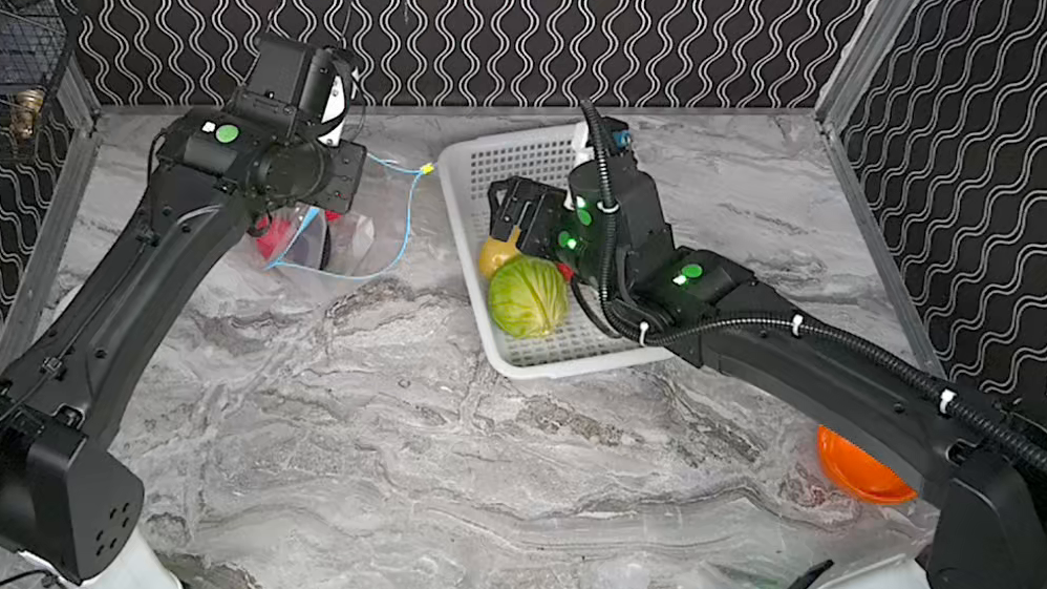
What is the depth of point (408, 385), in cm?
94.3
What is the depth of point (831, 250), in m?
1.07
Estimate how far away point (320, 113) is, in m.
0.63
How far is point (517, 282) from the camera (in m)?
0.93
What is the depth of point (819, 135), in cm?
121.2
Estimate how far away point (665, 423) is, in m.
0.92
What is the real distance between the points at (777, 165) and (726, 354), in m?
0.69
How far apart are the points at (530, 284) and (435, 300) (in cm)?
15.0
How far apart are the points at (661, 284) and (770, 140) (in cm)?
68.5
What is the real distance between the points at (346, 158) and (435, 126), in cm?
50.7
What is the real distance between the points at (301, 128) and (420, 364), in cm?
43.3
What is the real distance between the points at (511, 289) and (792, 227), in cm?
44.6
